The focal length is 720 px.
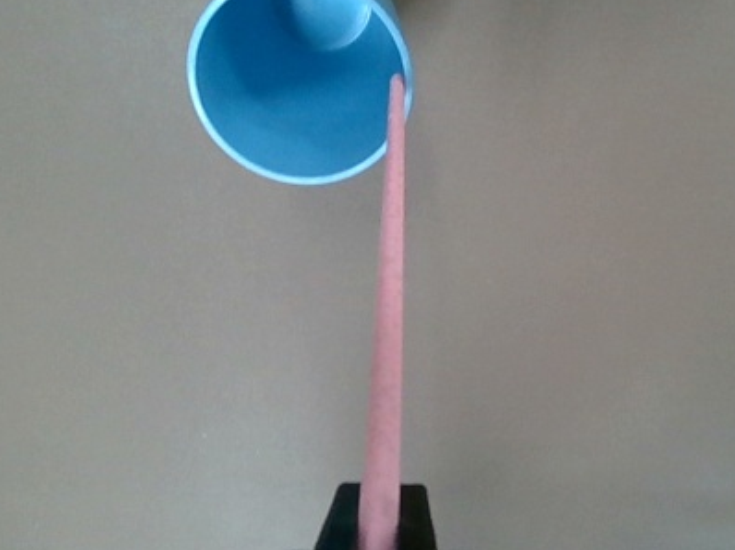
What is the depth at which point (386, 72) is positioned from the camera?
31.5cm

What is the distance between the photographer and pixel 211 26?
0.840 ft

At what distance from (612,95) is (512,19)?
0.224 feet

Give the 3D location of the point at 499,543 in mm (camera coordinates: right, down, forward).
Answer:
(115, 232, 610)

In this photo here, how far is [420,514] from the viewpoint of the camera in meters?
0.144

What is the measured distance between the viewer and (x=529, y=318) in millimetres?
456

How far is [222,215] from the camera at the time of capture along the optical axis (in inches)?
16.22

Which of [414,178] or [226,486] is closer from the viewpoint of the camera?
[414,178]

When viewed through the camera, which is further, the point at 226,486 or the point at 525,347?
the point at 226,486

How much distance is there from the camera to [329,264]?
0.433 metres

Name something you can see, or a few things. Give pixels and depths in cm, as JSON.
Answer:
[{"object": "chopstick", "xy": [388, 379], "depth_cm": 16.3}]

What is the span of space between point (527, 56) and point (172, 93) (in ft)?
0.589

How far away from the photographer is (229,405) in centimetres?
50.6

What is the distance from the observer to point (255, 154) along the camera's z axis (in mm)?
280

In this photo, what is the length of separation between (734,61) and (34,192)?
0.379 meters

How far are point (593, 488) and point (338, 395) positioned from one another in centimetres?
22.9

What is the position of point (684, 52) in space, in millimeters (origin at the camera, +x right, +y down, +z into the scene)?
(161, -113, 348)

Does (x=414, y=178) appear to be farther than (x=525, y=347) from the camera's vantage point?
No
